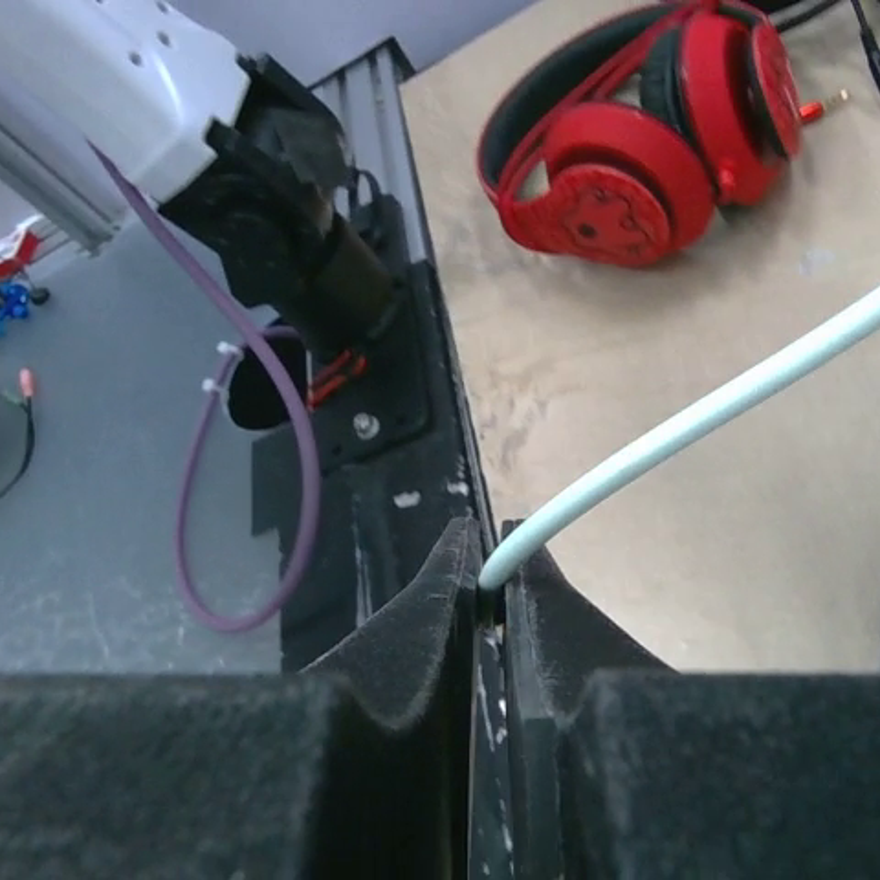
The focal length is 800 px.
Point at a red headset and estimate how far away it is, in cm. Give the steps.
Location: (653, 164)
Edge pixels: (498, 207), (786, 63)
Size in pixels = √((786 - 498)² + (207 - 63)²) = 322 px
Physical size ≈ 14.5 cm
Depth = focal length × physical size / size in pixels = 800 × 14.5 / 322 = 36.0 cm
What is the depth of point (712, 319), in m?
0.373
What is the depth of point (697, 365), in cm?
36.5
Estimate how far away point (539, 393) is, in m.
0.399
